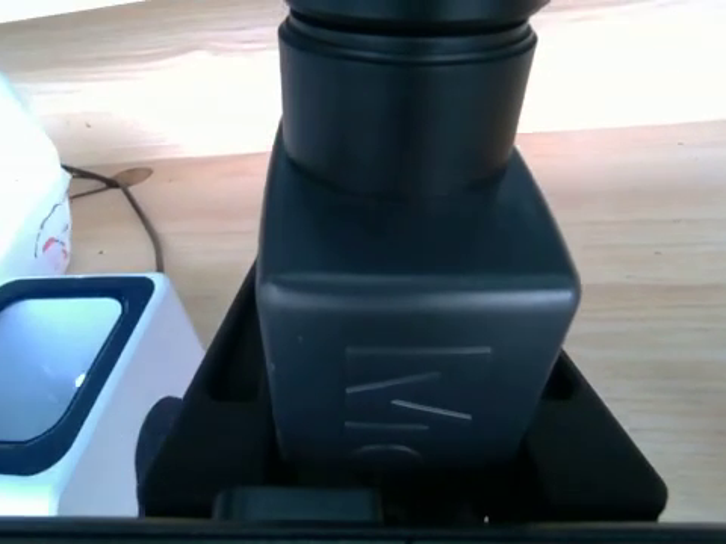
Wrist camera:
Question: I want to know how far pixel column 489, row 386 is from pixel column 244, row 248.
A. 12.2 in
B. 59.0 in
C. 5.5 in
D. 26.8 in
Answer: A

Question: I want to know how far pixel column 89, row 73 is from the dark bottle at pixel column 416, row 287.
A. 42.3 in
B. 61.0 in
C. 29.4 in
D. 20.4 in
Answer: D

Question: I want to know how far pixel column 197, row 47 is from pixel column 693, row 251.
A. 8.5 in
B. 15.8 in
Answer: B

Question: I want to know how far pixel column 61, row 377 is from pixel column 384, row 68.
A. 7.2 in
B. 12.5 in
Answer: A

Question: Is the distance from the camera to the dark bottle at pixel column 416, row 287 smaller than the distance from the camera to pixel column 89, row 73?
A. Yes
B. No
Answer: A

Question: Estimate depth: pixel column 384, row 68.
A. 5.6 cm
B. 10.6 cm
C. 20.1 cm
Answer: A

